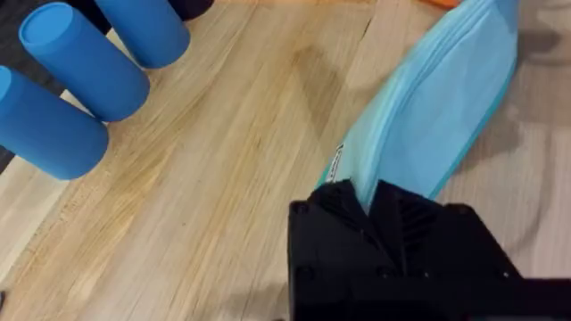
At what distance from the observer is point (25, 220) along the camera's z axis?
32.5cm

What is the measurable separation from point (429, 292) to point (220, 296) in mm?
206

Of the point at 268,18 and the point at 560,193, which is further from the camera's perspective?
the point at 268,18

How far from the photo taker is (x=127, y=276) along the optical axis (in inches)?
11.14

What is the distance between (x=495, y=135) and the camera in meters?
0.280

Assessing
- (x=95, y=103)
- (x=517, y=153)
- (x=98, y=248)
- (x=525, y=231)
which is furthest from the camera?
(x=95, y=103)

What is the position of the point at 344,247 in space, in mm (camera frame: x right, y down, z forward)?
(23, 31, 119)

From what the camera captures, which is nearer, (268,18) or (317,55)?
(317,55)

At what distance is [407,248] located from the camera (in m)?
0.117

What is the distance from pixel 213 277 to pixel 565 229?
0.895 feet

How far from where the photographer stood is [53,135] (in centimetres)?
29.6

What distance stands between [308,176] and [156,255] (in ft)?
0.497

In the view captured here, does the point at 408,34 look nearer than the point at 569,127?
No

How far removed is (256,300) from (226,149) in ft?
0.463

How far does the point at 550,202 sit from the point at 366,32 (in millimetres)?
229

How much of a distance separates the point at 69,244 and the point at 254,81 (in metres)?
0.241

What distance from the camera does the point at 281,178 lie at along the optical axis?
0.973 feet

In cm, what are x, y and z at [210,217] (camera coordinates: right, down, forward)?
(-6.6, 4.8, 29.3)

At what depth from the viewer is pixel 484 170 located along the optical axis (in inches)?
10.59

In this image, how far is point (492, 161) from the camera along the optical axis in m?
0.271

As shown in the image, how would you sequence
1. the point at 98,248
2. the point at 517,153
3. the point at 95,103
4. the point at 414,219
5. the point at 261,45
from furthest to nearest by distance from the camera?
1. the point at 261,45
2. the point at 95,103
3. the point at 98,248
4. the point at 517,153
5. the point at 414,219

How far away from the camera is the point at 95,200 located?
321mm

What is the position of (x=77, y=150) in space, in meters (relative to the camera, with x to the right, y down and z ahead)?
(-0.201, -0.013, 0.317)
